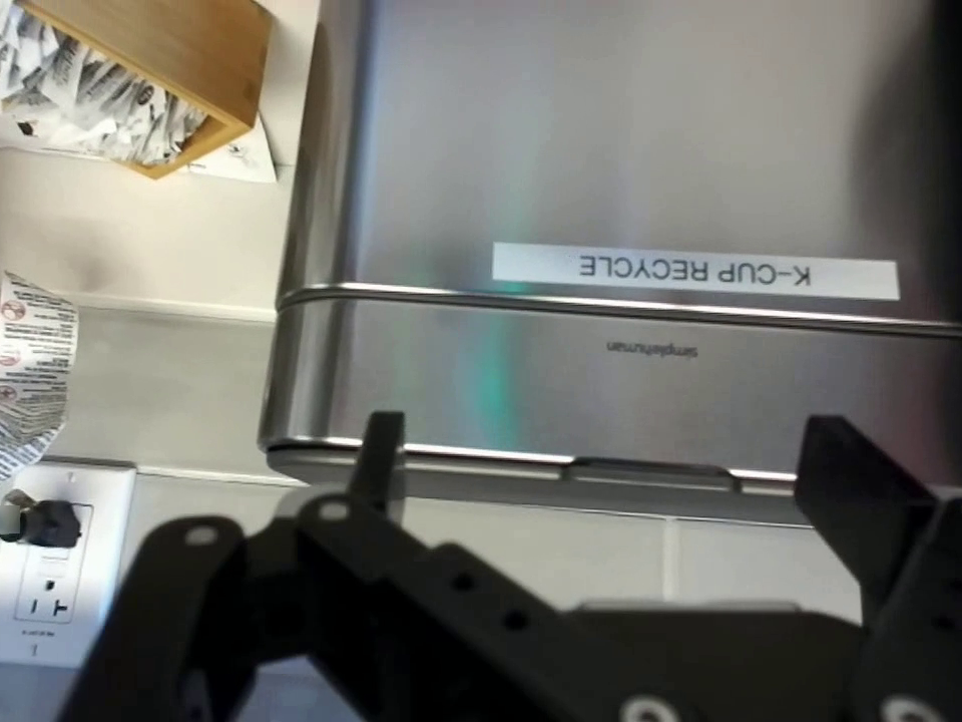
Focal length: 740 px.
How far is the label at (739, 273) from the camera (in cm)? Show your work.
Physical span ≈ 12.1 cm
Endpoints: (493, 261), (897, 281)
Span in pixels = √((897 - 493)² + (281 - 261)²) = 404 px
Depth = focal length × physical span / span in pixels = 740 × 12.1 / 404 = 22.2 cm
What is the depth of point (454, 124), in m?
0.236
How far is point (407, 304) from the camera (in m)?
0.221
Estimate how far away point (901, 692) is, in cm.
7.1
